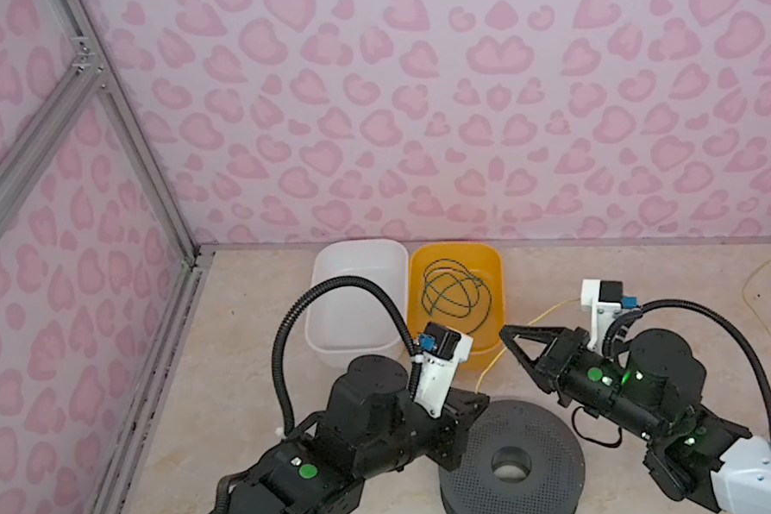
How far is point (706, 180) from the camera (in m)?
1.163
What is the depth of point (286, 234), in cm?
125.5
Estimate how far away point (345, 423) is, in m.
0.572
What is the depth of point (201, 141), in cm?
108.5
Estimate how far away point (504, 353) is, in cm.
74.3
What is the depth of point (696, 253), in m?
1.228
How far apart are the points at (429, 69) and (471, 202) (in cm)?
27.2
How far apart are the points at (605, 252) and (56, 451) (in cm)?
94.8
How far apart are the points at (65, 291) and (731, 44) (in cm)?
103.8
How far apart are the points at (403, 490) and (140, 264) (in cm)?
61.8
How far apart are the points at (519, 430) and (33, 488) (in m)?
0.648
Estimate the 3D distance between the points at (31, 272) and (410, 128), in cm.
58.7
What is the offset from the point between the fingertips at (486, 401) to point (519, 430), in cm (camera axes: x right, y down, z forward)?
5.2, 6.5, 15.2
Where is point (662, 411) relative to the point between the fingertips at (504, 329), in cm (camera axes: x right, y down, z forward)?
14.0, 7.1, -14.5
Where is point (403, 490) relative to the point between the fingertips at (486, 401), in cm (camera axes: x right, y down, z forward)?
-11.3, 15.2, 16.0
